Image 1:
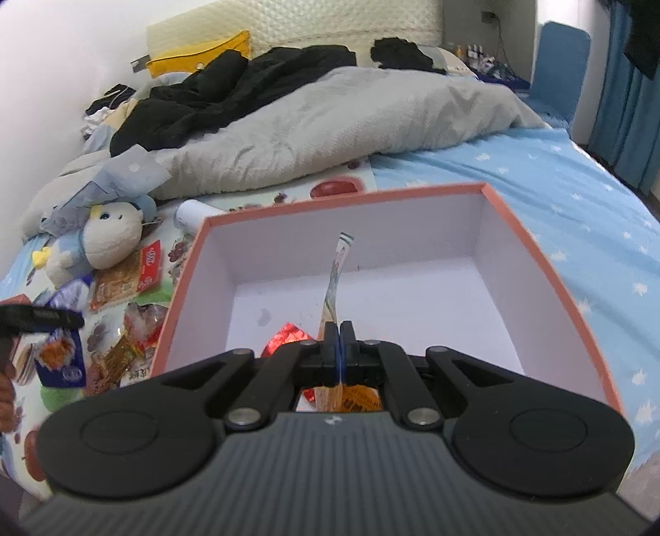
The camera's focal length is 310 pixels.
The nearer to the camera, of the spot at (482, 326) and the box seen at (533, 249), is the box seen at (533, 249).
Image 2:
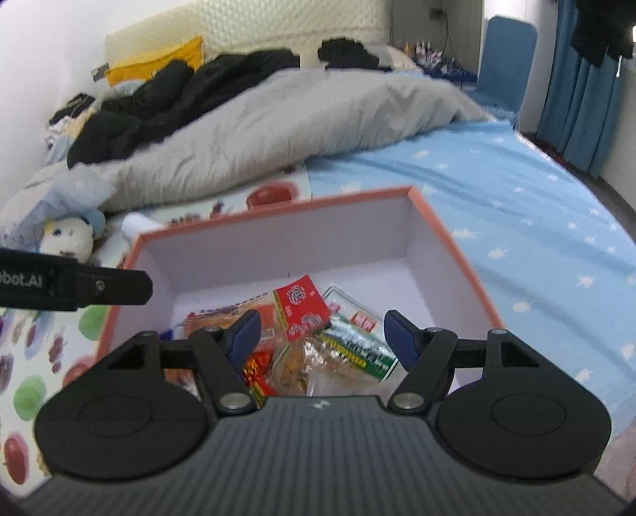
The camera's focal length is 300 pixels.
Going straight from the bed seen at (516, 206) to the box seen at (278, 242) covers 16.5 inches.
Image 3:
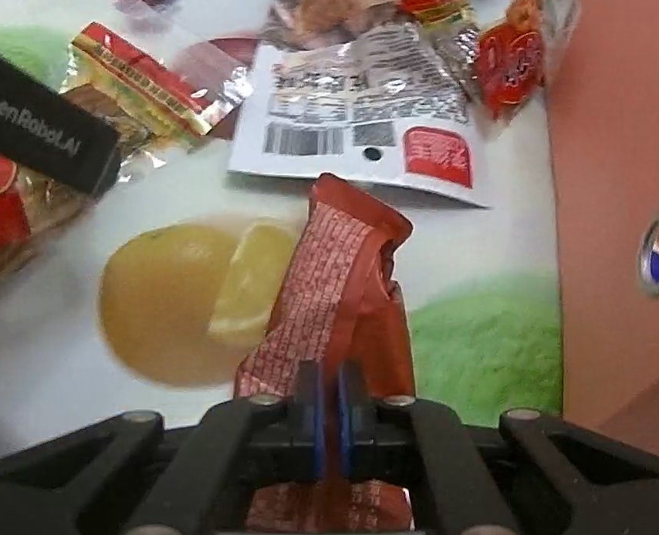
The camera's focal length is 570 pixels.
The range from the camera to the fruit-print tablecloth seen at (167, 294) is 7.4 inches.
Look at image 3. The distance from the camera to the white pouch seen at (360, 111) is 10.0 inches.
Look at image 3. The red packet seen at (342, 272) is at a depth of 6.1 inches.
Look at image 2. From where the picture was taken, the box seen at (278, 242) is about 13.6 inches away.
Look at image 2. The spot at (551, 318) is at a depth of 11.4 inches.
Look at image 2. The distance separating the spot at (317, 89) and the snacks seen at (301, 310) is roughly 22.7 inches.
